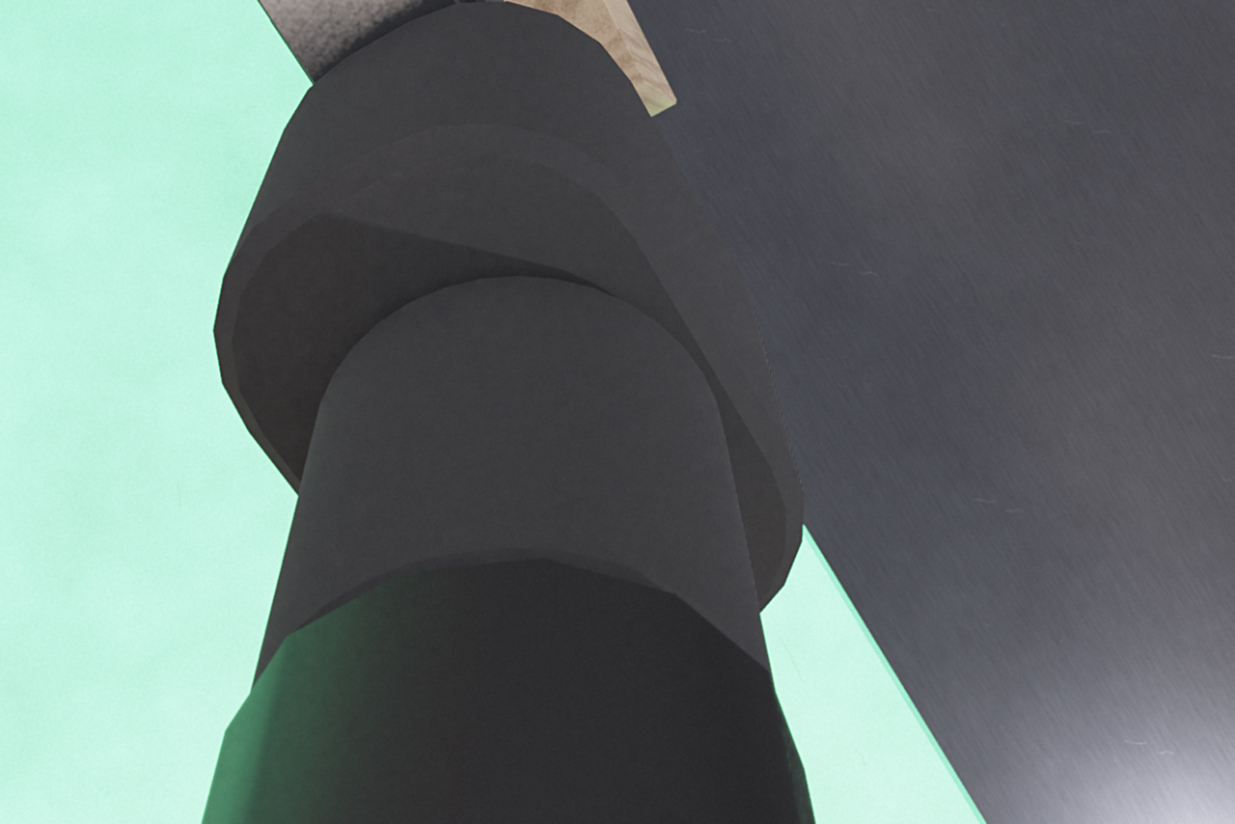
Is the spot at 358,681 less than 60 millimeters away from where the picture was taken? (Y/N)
N
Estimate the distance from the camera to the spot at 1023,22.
1409 millimeters
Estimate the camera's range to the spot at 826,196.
1400 millimeters
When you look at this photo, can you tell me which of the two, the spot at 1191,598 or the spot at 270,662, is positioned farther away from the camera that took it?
the spot at 1191,598
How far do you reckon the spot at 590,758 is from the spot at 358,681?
19 millimeters
